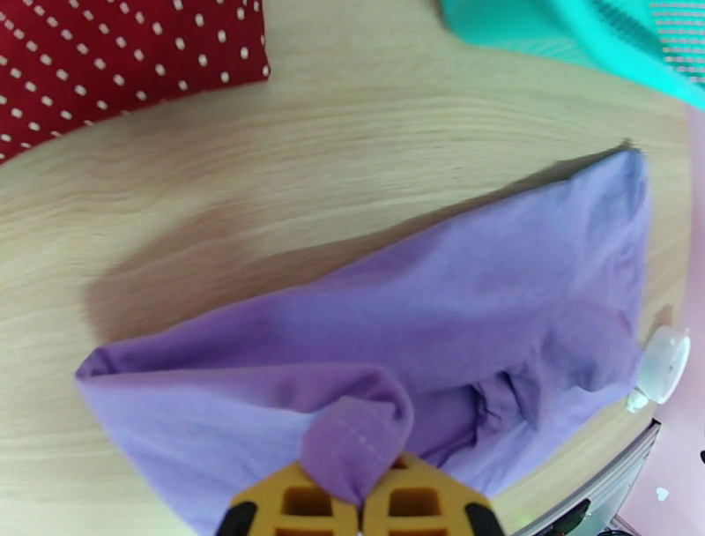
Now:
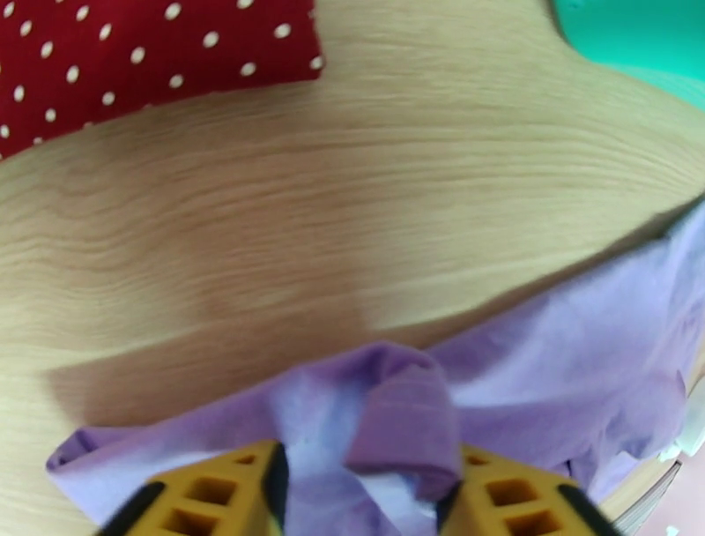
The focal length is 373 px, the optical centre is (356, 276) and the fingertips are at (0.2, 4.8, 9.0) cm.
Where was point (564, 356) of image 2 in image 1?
[475, 273]
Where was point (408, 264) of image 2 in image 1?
[333, 197]
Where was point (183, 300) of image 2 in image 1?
[182, 229]
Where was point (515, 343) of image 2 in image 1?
[425, 257]
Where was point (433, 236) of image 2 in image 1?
[350, 178]
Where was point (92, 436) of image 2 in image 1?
[113, 356]
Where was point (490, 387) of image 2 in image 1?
[409, 294]
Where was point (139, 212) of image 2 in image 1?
[153, 171]
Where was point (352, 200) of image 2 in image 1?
[292, 156]
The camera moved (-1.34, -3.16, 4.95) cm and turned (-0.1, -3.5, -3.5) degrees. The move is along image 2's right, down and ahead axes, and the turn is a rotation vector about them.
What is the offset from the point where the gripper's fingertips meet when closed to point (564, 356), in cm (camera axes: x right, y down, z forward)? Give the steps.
In image 1: (475, 273)
Lens distortion: too large to triangulate
Depth ~ 13.6 cm
Right of the camera ~ 8.8 cm
Down from the camera ~ 3.4 cm
Offset = (right, down, depth) - fingertips = (8.8, 3.4, 13.6) - (0.2, 4.8, 9.0) = (8.6, -1.4, 4.6) cm
Would closing now pinch that exact spot? no
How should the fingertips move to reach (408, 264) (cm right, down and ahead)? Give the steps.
In image 1: (333, 197)
Lens distortion: small
With the camera's turn undone = (333, 197) rotated by (0.1, 3.5, 3.5) degrees = (361, 196)
Shift in y = 196 - 264 = -68 px
Pixels from centre = 196 - 276 = -80 px
Depth = (focal length * move down - pixels from centre * move ahead) / shift = (373 * (-3.16) - (-80) * 4.95) / (-68) = (-1178.68 - (-396)) / (-68) = -782.68 / (-68) = 11.5 cm
Right of the camera = (x - centre x) * depth / focal length = (408 - 356) * 11.5 / 373 = 1.6 cm
Down from the camera = (y - centre y) * depth / focal length = (264 - 276) * 11.5 / 373 = -0.4 cm
Offset = (right, down, depth) - fingertips = (1.6, -0.4, 11.5) - (0.2, 4.8, 9.0) = (1.4, -5.2, 2.5) cm
Would closing now pinch that exact spot? no
